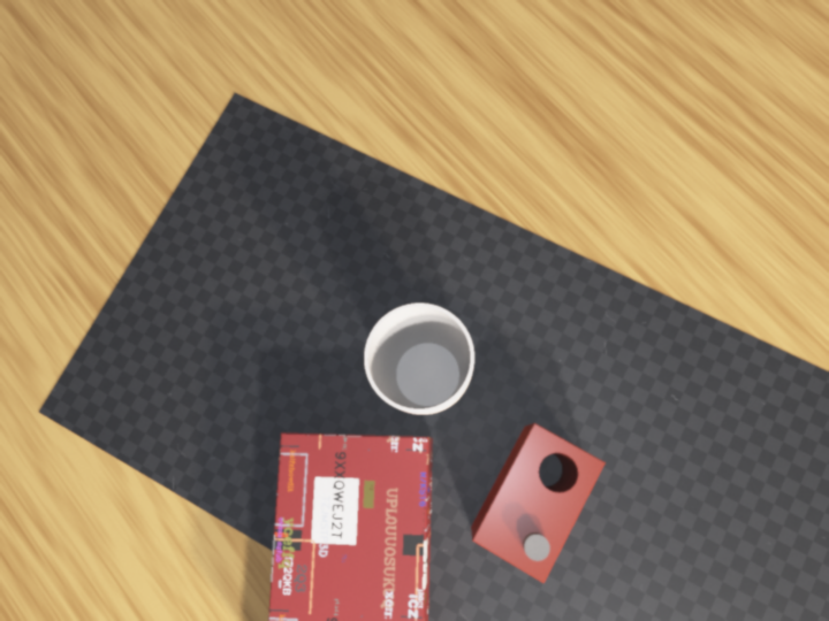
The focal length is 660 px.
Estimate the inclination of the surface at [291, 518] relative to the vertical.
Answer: Approx. 90°
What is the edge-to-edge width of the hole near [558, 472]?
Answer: Approx. 20 millimeters
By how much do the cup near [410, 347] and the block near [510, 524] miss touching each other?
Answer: Approx. 39 millimeters
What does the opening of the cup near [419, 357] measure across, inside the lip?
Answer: Approx. 50 millimeters
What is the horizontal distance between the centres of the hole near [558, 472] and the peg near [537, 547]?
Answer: Approx. 37 millimeters
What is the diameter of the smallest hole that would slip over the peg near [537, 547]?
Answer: Approx. 12 millimeters
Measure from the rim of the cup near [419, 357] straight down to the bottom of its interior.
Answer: Approx. 79 millimeters
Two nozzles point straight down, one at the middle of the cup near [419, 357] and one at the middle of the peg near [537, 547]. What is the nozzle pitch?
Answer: Approx. 105 millimeters
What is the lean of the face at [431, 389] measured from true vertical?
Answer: Approx. 90°
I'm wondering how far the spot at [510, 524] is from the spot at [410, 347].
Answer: Approx. 122 millimeters
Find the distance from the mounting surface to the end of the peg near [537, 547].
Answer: Approx. 9 millimeters
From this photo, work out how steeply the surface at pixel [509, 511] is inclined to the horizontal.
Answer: Approx. 0°
